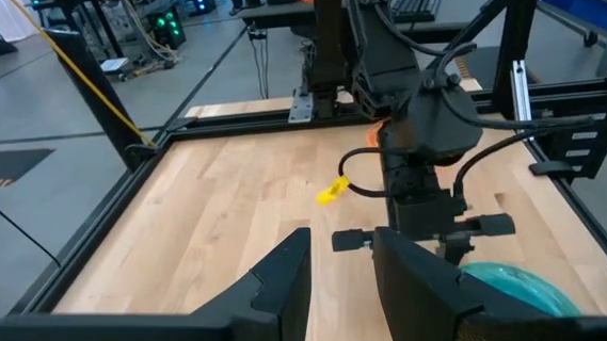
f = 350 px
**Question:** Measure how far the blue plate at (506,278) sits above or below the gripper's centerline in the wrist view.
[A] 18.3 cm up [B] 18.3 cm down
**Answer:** [B] 18.3 cm down

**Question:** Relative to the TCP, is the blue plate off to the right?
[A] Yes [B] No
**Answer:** [A] Yes

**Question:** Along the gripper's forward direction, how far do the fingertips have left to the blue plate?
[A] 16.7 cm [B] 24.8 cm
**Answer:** [B] 24.8 cm

